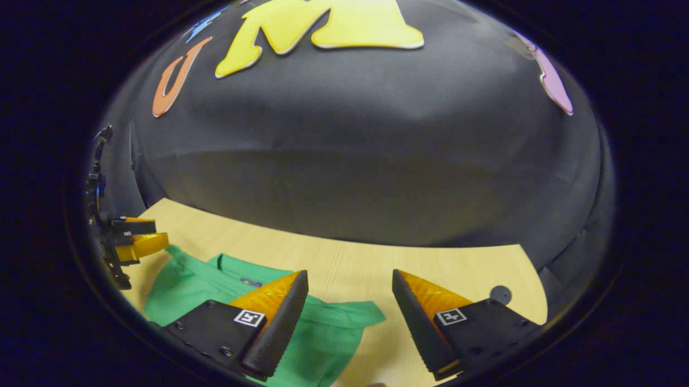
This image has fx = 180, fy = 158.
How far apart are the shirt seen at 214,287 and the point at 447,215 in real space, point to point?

Roughly 15.2 in.

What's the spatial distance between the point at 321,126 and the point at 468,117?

Estimated: 7.6 in.

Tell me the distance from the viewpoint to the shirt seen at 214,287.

It's roughly 6.7 in from the lens.

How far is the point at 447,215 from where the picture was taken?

The point at 447,215 sits about 9.8 in away.

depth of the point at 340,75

Somewhere near 6.9 in.

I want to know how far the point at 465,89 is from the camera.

I'd estimate 5.7 in.

